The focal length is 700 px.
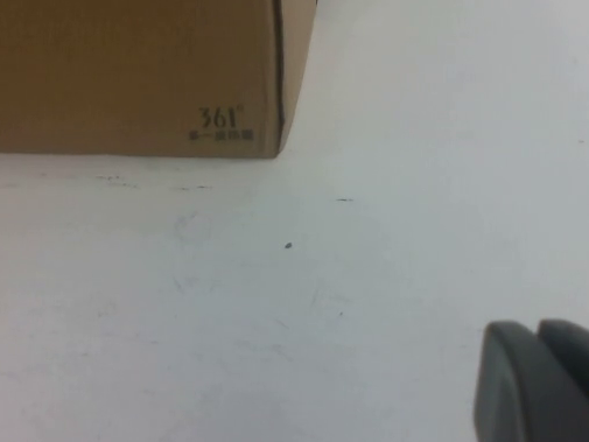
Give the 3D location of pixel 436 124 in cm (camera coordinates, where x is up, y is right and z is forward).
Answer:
(5.7, 8.3, 42.1)

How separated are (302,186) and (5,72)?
17.1 cm

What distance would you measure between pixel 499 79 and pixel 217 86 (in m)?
0.194

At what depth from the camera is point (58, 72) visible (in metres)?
0.371

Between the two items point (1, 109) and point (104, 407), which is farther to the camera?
point (1, 109)

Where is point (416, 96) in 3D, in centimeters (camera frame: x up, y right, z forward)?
(7.8, 7.7, 44.9)

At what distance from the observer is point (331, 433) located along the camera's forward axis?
258 millimetres

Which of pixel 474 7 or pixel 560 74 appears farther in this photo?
pixel 474 7

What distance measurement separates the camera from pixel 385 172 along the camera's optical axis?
386 millimetres

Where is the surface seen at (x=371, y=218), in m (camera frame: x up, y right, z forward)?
(0.001, 0.039, 0.354)

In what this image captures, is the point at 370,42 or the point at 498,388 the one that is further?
the point at 370,42

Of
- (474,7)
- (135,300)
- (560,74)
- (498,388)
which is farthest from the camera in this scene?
(474,7)

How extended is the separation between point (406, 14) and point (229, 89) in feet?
0.775

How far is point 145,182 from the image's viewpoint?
388mm

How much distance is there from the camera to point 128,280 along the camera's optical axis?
32.8 centimetres

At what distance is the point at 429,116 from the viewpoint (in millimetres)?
428

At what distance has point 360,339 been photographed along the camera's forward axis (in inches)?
11.52

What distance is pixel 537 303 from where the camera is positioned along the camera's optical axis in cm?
30.4

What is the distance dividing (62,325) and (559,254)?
22.6 centimetres

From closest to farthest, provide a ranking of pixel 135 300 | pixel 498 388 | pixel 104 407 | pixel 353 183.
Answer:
pixel 498 388 → pixel 104 407 → pixel 135 300 → pixel 353 183

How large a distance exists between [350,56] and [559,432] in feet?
1.433

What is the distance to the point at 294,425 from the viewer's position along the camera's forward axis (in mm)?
261

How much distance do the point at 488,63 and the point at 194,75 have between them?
0.703ft
